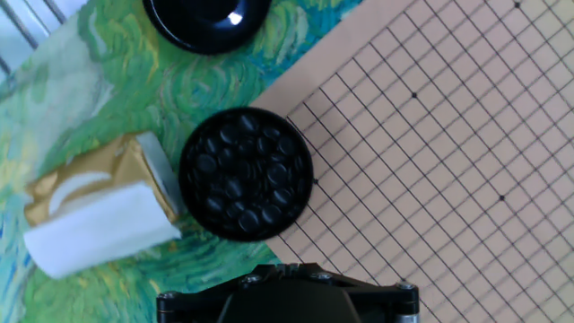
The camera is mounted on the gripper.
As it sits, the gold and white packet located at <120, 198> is 0.067 m tall.
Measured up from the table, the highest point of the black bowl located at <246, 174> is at 0.041 m.
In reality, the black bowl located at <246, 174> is 0.129 m wide.
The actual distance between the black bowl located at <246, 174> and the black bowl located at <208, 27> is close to 0.156 m.
